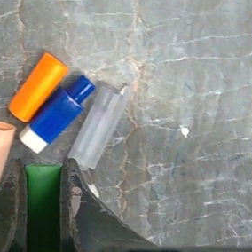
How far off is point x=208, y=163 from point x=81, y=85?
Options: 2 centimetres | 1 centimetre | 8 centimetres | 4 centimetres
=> 8 centimetres
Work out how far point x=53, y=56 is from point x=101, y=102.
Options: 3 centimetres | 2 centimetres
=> 3 centimetres
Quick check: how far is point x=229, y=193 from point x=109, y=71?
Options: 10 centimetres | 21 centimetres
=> 10 centimetres
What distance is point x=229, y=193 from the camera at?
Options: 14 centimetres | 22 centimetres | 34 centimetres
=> 22 centimetres
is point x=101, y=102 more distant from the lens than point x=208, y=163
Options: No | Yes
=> No
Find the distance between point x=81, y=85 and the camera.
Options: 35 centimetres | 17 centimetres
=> 17 centimetres
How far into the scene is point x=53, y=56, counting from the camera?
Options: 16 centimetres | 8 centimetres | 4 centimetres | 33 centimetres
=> 16 centimetres
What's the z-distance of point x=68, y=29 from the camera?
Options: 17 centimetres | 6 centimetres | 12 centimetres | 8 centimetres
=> 17 centimetres
